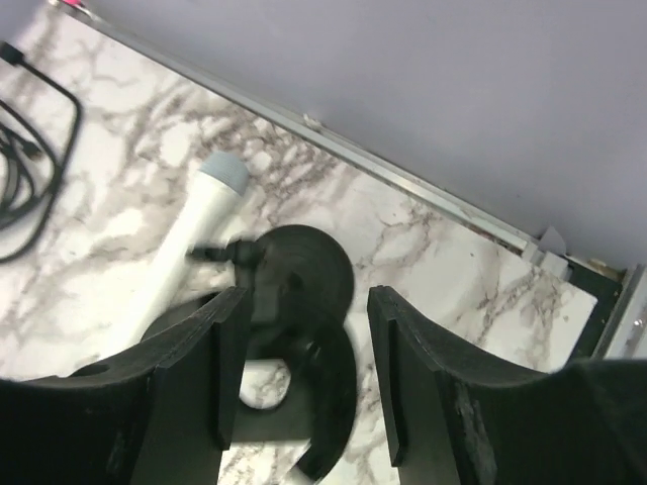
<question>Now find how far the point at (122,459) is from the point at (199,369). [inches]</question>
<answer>1.2</answer>
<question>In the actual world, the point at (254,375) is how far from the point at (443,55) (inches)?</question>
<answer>11.8</answer>
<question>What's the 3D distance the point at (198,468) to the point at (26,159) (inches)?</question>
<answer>19.2</answer>
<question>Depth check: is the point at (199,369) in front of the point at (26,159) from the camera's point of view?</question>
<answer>yes</answer>
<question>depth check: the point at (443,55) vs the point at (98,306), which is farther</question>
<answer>point at (98,306)</answer>
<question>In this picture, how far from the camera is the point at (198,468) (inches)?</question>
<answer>3.6</answer>
